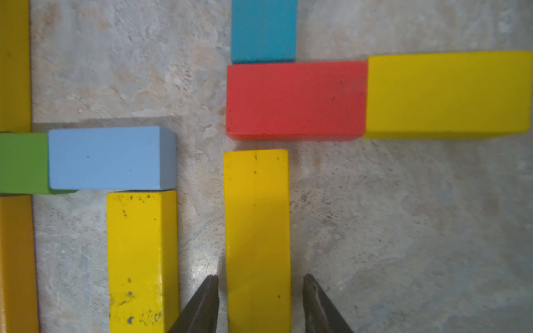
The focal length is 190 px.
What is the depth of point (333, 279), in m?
0.10
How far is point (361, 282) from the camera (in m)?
0.10
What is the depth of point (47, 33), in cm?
11.1
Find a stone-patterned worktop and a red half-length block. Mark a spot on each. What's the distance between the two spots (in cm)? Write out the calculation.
Stone-patterned worktop: at (404, 230), depth ~ 9.2 cm
Red half-length block: at (294, 101), depth ~ 8.3 cm
Difference across the image ~ 7.9 cm
Depth difference = 9.2 - 8.3 = 0.9 cm
Distance = sqrt(difference across the image**2 + depth difference**2) = sqrt(7.9**2 + 0.9**2) = 8.0 cm
